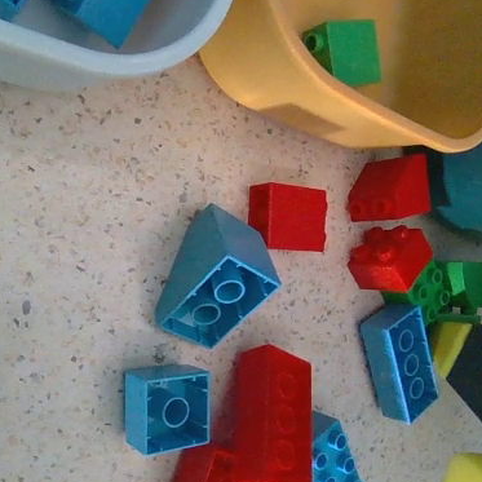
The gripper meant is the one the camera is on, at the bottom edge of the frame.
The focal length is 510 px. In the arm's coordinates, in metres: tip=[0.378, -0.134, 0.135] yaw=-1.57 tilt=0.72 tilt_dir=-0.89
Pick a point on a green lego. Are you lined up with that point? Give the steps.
Green lego: pixel (345, 48)
Spot straight below the gripper: (17, 368)
Gap right in the image ≈ 0.156 m
Gap up in the image ≈ 0.149 m
Image right, in the arm's axes = (cos(yaw), sin(yaw)) = (cos(-1.57), sin(-1.57)) = (0.001, -1.000)
Image up, in the arm's axes = (-sin(yaw), cos(yaw)) = (1.000, 0.001)
Move = gap right × image right + gap up × image up = 0.156 × (0.001, -1.000) + 0.149 × (1.000, 0.001) = (0.149, -0.156) m
Target = tip + move = (0.378, -0.134) + (0.149, -0.156) = (0.527, -0.290) m
Length of the move = √(0.149² + (-0.156)²) = 0.216 m
Lined up (within 0.02 m)? 0.216 ≥ 0.02, so no
